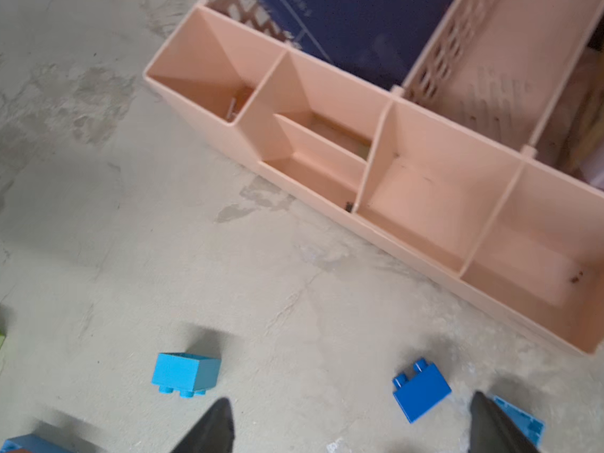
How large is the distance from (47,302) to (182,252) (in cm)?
12.4

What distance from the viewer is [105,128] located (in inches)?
15.29

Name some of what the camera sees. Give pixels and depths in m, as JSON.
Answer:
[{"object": "dark blue brick", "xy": [420, 391], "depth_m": 0.212}]

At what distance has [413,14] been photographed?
262mm

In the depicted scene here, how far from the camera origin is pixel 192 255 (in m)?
0.319

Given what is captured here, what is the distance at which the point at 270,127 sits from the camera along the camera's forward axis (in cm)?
26.0

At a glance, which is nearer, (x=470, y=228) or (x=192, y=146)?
(x=470, y=228)

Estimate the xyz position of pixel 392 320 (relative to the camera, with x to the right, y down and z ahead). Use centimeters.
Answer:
(6.8, 6.5, 25.9)

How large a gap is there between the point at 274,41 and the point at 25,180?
0.301 metres

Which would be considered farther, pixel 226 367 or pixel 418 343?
pixel 226 367

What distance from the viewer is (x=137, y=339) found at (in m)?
0.309

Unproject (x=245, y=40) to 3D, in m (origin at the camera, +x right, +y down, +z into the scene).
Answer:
(-0.039, -0.124, 0.263)

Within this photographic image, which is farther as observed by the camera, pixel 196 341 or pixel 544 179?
pixel 196 341

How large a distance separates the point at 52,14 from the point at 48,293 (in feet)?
1.044

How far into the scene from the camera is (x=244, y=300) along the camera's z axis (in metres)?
0.294

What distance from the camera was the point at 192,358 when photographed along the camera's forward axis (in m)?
0.261

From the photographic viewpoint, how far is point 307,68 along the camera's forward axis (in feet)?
0.786

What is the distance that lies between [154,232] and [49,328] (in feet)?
0.364
